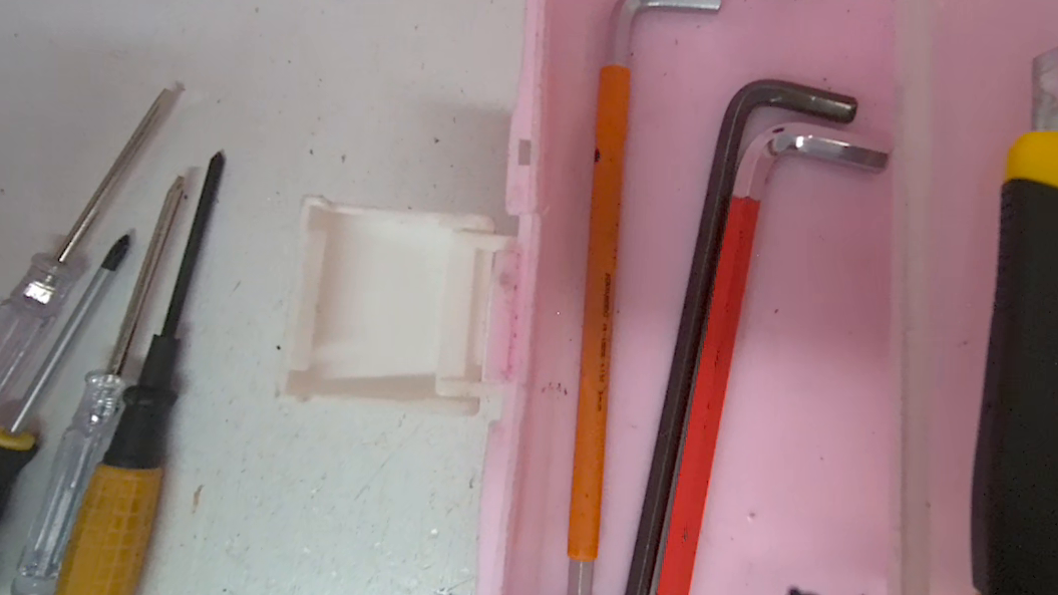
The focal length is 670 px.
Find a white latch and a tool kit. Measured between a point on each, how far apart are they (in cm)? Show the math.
White latch: at (392, 319), depth ≈ 17.8 cm
Tool kit: at (535, 88), depth ≈ 18.0 cm
Offset across the image ≈ 6.8 cm
Depth offset = 18.0 − 17.8 = 0.2 cm
Straight-line distance = √(offset across the image² + depth offset²) = √(6.8² + 0.2²) = 6.8 cm
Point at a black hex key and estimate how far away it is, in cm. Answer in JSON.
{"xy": [680, 401], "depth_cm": 22.9}
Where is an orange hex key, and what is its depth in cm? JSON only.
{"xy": [598, 319], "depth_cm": 23.1}
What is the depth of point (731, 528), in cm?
22.9
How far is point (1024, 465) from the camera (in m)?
0.141
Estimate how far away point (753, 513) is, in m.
0.230
